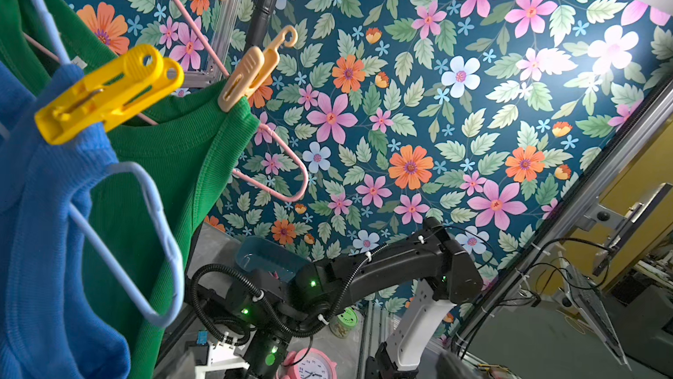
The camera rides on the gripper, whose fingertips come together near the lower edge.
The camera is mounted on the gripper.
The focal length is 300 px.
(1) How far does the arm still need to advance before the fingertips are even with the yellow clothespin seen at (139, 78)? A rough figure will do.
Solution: 6 cm
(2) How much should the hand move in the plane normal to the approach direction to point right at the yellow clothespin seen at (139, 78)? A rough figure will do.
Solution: Left 7 cm; up 8 cm
